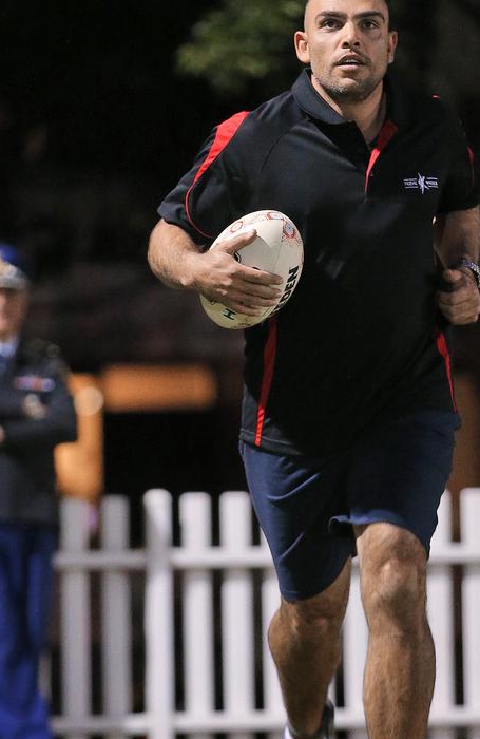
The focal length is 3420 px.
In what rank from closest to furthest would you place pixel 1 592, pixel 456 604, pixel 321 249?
pixel 321 249 < pixel 1 592 < pixel 456 604

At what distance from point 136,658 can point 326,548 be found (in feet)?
37.2

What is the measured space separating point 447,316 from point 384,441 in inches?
15.1

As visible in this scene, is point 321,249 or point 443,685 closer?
point 321,249

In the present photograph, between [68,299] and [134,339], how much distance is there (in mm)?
939

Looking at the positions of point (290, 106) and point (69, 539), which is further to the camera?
point (69, 539)

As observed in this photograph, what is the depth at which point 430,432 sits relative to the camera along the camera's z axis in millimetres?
9232

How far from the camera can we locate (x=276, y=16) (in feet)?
57.3

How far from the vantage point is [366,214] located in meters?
9.03

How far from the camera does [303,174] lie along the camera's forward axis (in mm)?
9072

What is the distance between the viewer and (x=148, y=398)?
104 ft

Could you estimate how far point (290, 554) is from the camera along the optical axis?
949 cm

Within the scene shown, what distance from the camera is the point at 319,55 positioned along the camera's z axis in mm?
9217

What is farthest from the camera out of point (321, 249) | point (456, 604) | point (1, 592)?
point (456, 604)

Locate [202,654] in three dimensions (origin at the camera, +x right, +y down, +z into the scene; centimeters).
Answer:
(-18, 134, 1606)

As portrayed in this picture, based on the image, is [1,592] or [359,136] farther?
[1,592]

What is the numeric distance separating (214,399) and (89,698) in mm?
14417

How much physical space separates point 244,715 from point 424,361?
7041 millimetres

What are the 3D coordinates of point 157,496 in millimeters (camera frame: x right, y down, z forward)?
(-384, 593, 15967)

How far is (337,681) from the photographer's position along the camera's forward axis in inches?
714

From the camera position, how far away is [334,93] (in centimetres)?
915

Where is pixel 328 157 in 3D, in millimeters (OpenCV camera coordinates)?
(235, -561, 9097)

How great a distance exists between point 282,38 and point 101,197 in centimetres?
416
